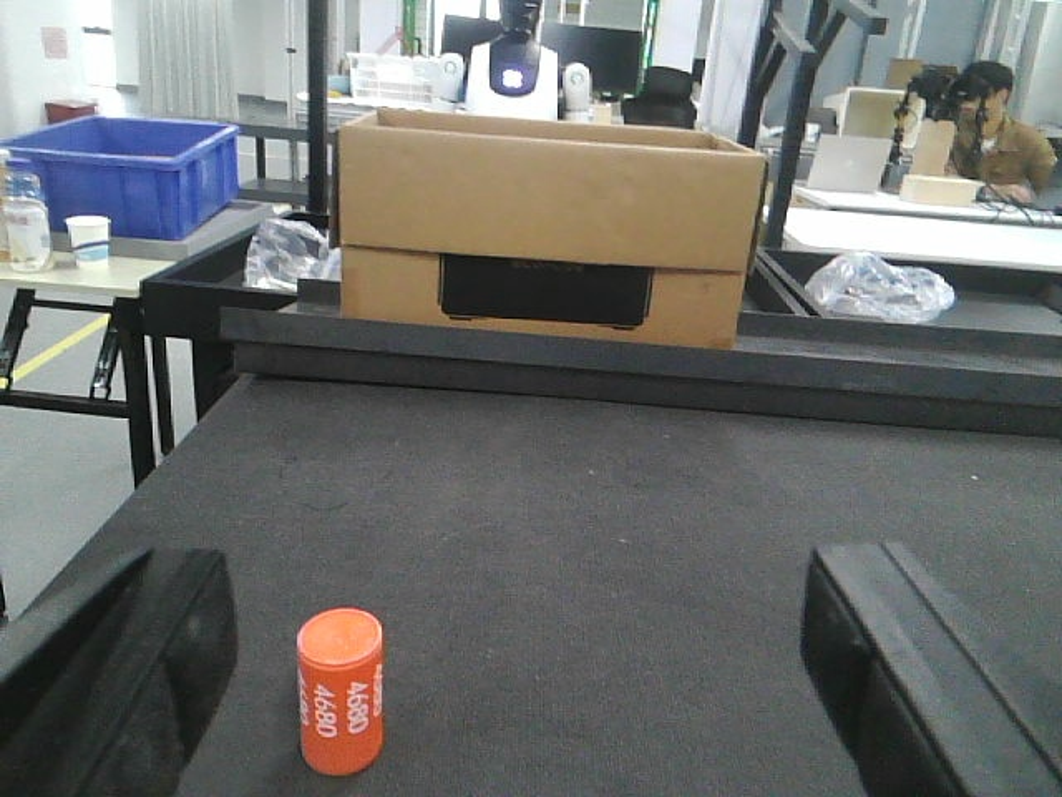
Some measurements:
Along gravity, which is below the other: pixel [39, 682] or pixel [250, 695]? pixel [250, 695]
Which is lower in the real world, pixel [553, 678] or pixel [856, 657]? pixel [553, 678]
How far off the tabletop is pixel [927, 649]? 33cm
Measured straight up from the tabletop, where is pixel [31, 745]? 33cm
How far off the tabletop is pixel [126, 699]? 33cm
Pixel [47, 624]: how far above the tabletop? 33cm
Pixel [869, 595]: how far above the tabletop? 33cm
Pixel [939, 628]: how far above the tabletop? 33cm
